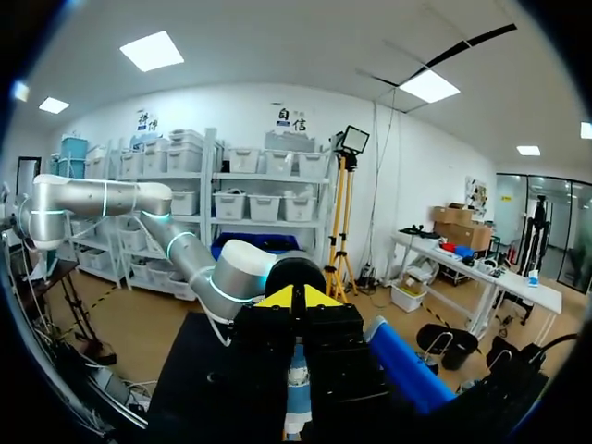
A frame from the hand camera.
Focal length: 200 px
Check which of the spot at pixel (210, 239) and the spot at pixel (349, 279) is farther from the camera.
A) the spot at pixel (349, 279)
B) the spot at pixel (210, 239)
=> A) the spot at pixel (349, 279)
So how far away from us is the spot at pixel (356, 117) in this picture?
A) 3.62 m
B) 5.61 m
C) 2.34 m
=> C) 2.34 m
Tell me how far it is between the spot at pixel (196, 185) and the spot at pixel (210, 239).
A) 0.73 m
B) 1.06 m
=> A) 0.73 m
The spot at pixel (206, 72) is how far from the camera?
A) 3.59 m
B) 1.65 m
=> B) 1.65 m
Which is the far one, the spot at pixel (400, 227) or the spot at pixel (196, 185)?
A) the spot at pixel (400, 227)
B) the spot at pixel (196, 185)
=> A) the spot at pixel (400, 227)
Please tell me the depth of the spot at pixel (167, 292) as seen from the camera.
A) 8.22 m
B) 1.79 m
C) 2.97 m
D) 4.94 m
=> B) 1.79 m
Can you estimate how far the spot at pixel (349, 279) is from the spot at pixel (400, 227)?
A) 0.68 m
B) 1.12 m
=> B) 1.12 m
